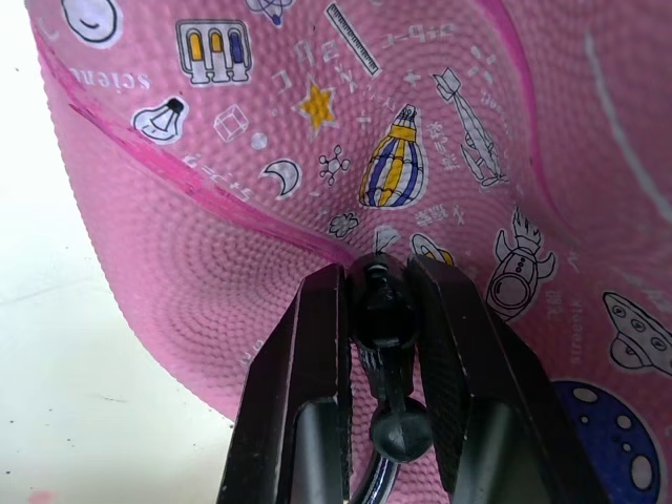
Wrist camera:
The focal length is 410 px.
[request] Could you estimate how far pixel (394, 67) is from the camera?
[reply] 8.1 cm.
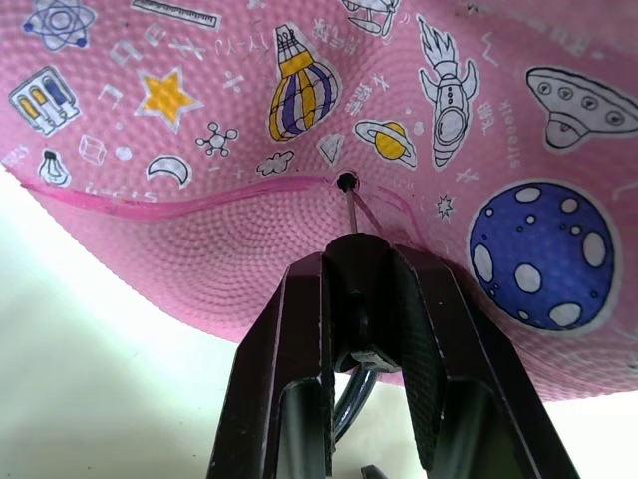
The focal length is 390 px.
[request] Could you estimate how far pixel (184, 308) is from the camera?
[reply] 10.3 cm.
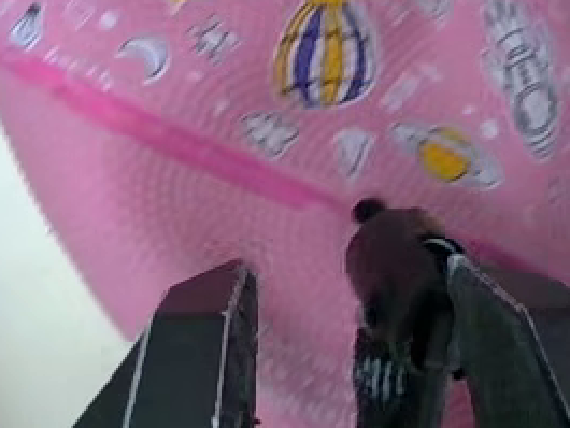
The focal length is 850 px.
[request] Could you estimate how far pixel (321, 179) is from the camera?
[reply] 13.8 cm.
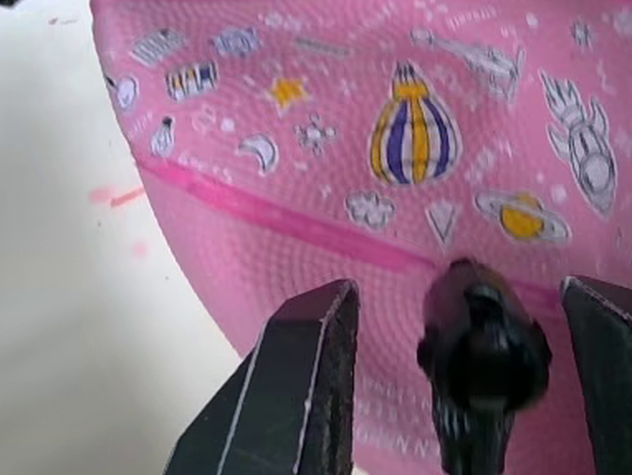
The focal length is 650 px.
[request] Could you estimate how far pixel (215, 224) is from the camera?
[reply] 13.1 cm.
